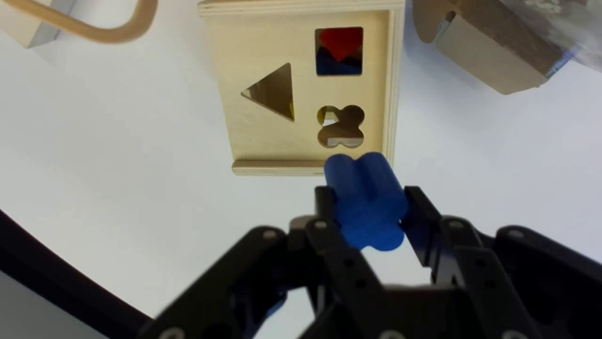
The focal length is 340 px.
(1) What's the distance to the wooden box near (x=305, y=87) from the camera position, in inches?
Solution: That's 10.3 in.
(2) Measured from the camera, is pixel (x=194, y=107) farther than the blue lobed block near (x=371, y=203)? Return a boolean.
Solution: true
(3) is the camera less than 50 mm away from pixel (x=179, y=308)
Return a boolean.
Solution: false
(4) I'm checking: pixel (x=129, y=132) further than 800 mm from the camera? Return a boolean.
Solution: false
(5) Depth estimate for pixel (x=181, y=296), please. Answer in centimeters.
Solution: It's roughly 9.1 cm from the lens.
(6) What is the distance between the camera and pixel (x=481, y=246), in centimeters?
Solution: Around 11.5 cm.
